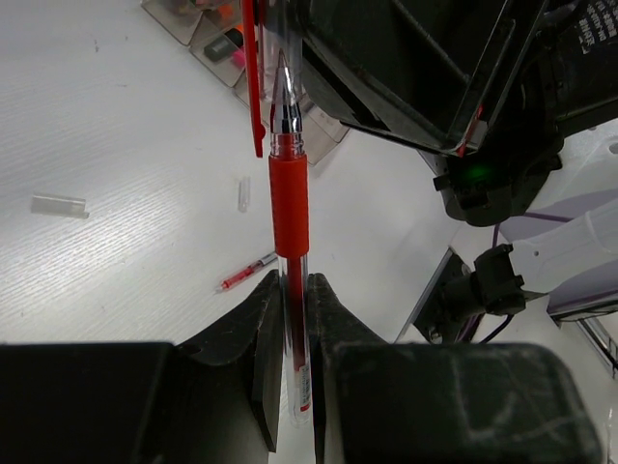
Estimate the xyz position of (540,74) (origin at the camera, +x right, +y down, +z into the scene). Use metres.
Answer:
(0.119, -0.084, 0.194)

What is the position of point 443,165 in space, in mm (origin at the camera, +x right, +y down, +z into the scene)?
(93, -51, 267)

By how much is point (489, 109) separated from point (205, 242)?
1.051ft

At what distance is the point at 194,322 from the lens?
0.360m

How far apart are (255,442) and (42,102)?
41.6 cm

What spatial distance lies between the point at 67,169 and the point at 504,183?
14.51 inches

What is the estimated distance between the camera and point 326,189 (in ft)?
1.795

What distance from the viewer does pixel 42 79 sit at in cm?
36.9

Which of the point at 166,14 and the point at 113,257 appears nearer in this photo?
the point at 113,257

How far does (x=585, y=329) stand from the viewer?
84.5 cm

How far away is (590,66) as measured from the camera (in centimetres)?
18.6

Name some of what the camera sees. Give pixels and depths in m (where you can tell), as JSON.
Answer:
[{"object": "red pen", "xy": [290, 198], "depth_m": 0.100}, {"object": "red clip", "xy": [254, 88]}]

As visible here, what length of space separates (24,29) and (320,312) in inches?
18.35

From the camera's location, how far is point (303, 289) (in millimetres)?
119

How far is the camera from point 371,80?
0.101 meters

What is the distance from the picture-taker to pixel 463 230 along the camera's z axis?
721 millimetres

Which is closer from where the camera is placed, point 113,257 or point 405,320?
point 113,257

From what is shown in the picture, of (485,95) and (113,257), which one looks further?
(113,257)
